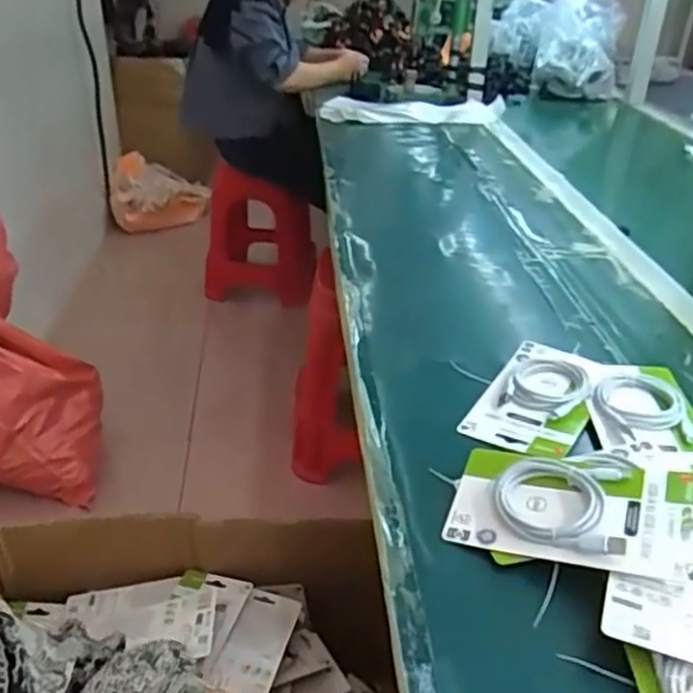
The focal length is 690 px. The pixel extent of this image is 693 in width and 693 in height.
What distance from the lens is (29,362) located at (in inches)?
59.41

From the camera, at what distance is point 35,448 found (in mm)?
1499

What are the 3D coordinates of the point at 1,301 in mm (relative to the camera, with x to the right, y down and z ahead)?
(-758, -99, 1503)

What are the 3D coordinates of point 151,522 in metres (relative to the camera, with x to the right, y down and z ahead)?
(-0.260, 0.234, 0.902)

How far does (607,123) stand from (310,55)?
1.044 m

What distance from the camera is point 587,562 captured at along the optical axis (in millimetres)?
484

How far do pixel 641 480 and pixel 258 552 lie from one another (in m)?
0.538

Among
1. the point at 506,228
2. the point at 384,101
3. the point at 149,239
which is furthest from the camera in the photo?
the point at 149,239

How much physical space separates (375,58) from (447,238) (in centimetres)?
144.9

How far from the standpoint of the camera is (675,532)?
487 mm

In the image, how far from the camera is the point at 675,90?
88.50 inches

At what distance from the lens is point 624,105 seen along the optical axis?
6.445 feet

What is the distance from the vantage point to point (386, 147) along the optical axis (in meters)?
1.629

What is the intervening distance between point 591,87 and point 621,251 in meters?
1.063

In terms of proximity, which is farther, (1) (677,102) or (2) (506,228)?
(1) (677,102)

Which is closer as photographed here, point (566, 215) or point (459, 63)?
point (566, 215)

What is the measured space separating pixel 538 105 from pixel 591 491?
70.67 inches

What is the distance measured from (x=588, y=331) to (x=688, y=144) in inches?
49.02

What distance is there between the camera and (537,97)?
2.075m

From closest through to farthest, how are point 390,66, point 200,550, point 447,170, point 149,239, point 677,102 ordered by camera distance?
point 200,550, point 447,170, point 677,102, point 390,66, point 149,239

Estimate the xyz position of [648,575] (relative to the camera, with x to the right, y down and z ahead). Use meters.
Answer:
(0.203, 0.155, 0.464)

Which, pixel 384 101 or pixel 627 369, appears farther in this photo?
pixel 384 101

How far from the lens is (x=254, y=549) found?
2.966ft
